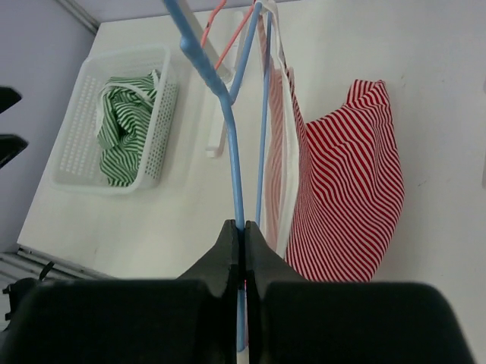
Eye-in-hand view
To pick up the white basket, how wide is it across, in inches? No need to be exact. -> around 10 inches
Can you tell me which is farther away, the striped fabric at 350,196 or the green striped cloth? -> the green striped cloth
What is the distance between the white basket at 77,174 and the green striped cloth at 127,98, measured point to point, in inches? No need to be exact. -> around 9 inches
